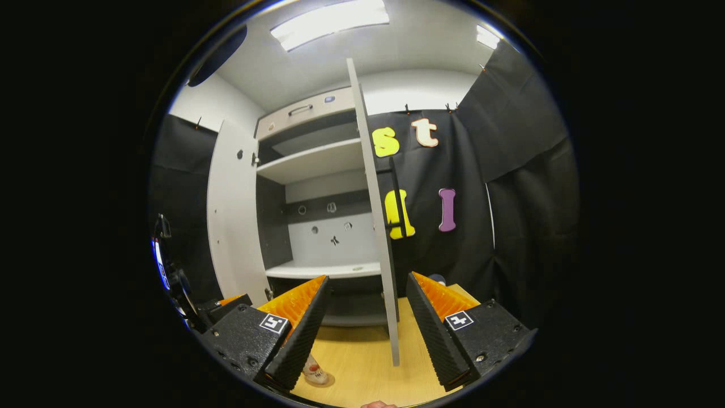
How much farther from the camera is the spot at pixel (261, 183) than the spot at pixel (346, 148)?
9.2 centimeters
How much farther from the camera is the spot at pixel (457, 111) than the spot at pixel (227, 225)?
42.8 centimeters
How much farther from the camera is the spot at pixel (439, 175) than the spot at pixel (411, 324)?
42.9 centimeters
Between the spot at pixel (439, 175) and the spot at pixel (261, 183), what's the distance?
96.6 centimeters
